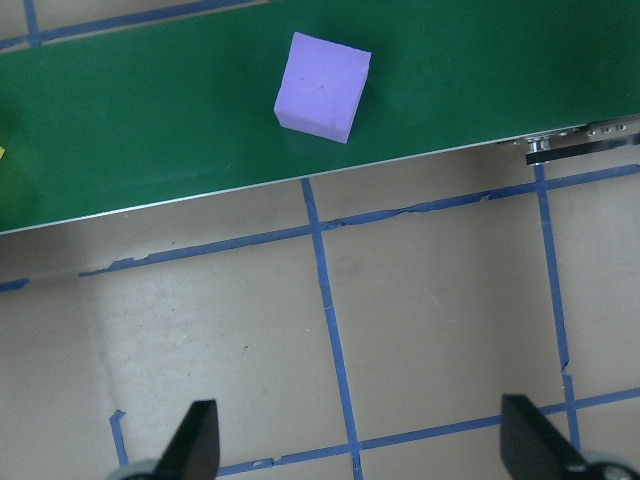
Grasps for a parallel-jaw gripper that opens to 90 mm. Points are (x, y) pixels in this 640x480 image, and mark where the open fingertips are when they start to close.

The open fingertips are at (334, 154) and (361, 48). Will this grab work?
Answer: Yes

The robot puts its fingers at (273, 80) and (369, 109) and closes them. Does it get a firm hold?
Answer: Yes

